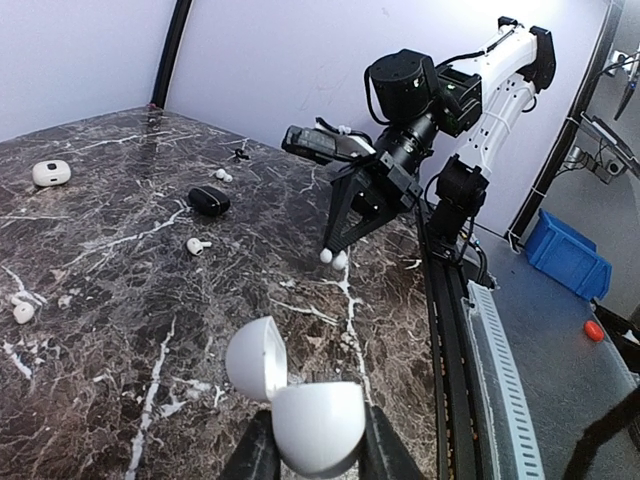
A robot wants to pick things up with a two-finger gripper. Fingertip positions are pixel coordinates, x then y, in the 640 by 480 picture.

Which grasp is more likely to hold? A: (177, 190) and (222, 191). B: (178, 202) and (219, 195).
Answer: B

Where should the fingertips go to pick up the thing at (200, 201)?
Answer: [[184, 209], [232, 201]]

